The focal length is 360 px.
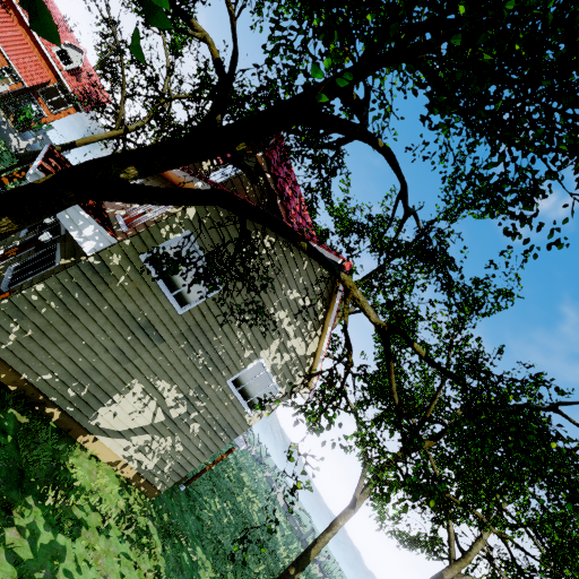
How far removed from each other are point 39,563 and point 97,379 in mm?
4239

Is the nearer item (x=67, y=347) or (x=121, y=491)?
(x=67, y=347)

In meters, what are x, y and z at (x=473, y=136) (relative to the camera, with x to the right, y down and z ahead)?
(4.10, -3.40, 7.81)

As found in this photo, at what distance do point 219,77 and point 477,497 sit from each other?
22246 millimetres

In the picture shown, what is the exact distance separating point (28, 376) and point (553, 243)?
11.3 metres

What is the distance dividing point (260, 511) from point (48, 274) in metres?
27.5

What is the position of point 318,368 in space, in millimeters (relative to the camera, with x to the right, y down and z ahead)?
(1124, 2952, 13478)

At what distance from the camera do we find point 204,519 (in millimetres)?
15724

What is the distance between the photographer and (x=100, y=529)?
878cm

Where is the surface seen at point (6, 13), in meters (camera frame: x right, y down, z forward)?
(-24.53, -24.11, 34.00)

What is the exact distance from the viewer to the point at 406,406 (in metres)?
25.9

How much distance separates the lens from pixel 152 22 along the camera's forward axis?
1868 mm

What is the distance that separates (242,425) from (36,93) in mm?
40341

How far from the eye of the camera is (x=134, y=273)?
30.9 ft

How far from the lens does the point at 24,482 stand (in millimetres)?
7534

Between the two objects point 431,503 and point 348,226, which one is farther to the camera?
point 348,226

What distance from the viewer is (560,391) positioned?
5.71 m

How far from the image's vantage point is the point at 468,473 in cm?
1882

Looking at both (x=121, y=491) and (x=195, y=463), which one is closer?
(x=121, y=491)

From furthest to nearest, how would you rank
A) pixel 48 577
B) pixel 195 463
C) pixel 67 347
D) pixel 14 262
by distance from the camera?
pixel 195 463, pixel 14 262, pixel 67 347, pixel 48 577

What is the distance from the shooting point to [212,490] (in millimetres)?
20402

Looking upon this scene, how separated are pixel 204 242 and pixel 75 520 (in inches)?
275

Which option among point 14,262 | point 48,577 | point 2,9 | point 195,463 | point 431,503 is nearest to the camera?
point 431,503
